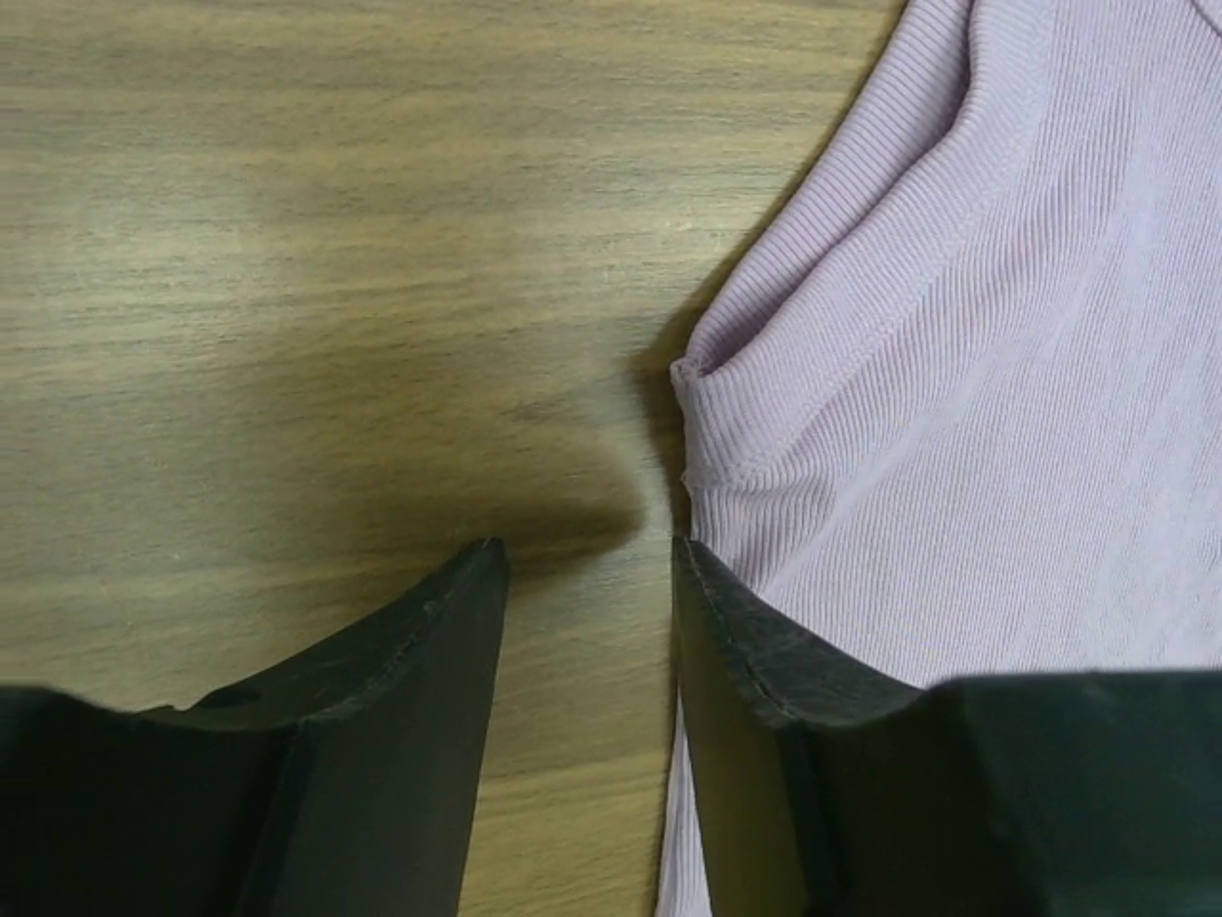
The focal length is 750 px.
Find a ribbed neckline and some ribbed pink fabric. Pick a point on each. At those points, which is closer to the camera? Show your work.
Ribbed neckline: at (739, 402), depth ≈ 14.3 cm
Ribbed pink fabric: at (948, 386), depth ≈ 17.3 cm
Compare the depths: 14.3 < 17.3
Answer: ribbed neckline
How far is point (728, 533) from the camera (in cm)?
16.0
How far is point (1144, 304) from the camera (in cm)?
18.7
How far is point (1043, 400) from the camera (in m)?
0.18
